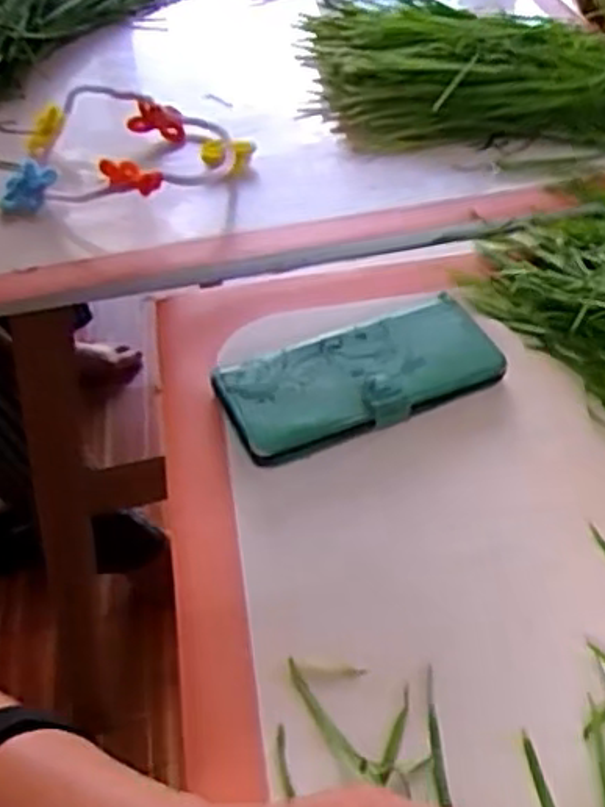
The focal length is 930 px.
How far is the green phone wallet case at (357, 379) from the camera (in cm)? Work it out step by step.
Opposite edges: (231, 424), (489, 337)
Real span ≈ 16.4 cm
Span in the image = √((489 − 231)² + (424 − 337)²) = 272 px
Depth = focal length × real span ÷ span in the image = 930 × 16.4 ÷ 272 = 56.1 cm
